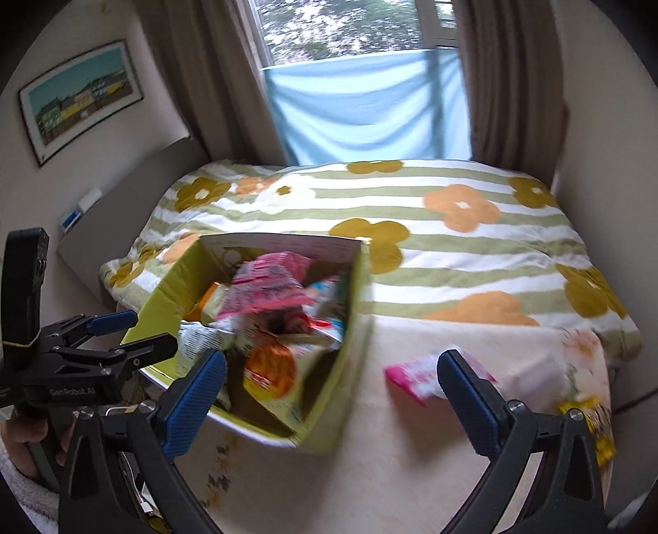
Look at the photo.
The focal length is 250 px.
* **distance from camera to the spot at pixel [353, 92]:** 42.0 in.
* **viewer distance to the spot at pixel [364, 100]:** 42.9 in.
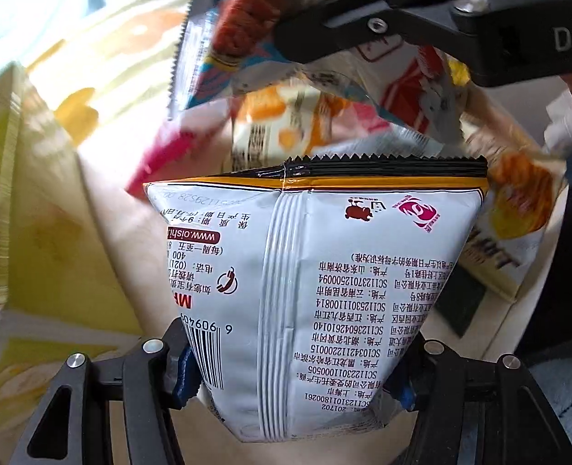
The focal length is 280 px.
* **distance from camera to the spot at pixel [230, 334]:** 3.0 in.
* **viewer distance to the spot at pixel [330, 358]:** 2.8 in.
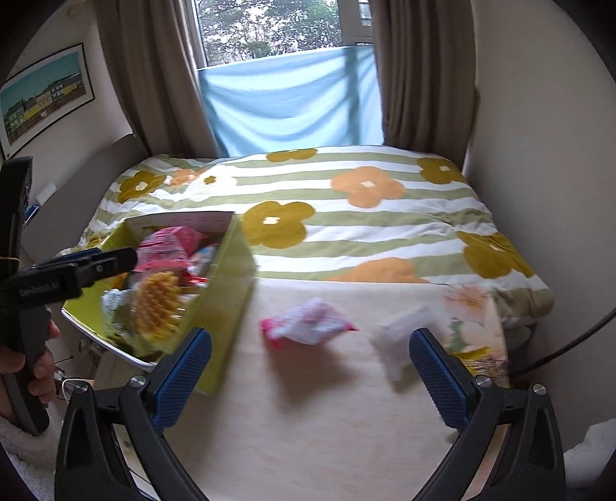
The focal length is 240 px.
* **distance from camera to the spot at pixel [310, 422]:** 9.7 in.
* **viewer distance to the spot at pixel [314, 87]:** 42.9 in.
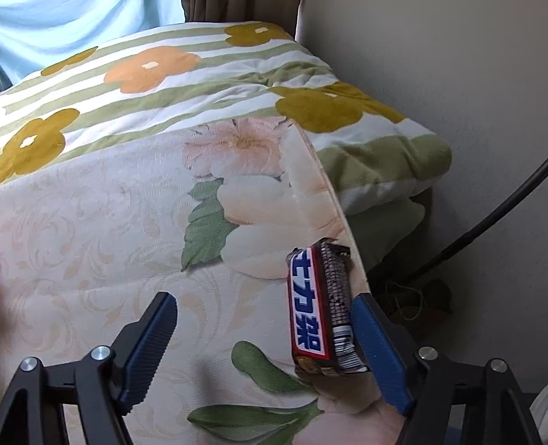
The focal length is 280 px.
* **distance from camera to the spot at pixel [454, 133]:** 19.7 in.
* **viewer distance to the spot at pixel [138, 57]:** 26.2 in.
